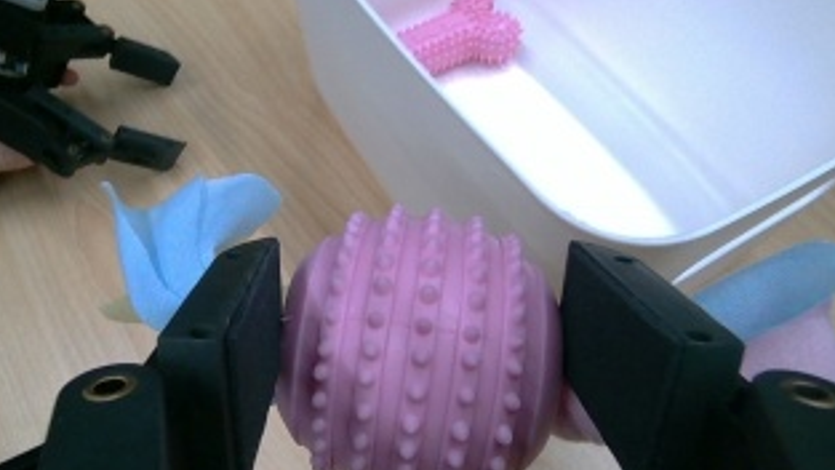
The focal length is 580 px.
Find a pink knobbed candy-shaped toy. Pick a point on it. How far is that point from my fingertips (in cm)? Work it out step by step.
Where the fingertips would meet: at (421, 297), depth ≈ 11.2 cm
Pink knobbed candy-shaped toy: at (420, 377), depth ≈ 9.0 cm
Forward = object depth − fingertip depth = 9.0 − 11.2 = -2.2 cm
Right of the fingertips ≈ -0.2 cm
Down from the fingertips ≈ 1.1 cm
Straight-line distance = √(forward² + right² + down²) = √((-2.2)² + (-0.2)² + 1.1²) = 2.5 cm
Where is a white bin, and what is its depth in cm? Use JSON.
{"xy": [724, 65], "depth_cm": 29.1}
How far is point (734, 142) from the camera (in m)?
0.302
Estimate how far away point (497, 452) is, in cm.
9.3
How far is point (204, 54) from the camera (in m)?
0.407
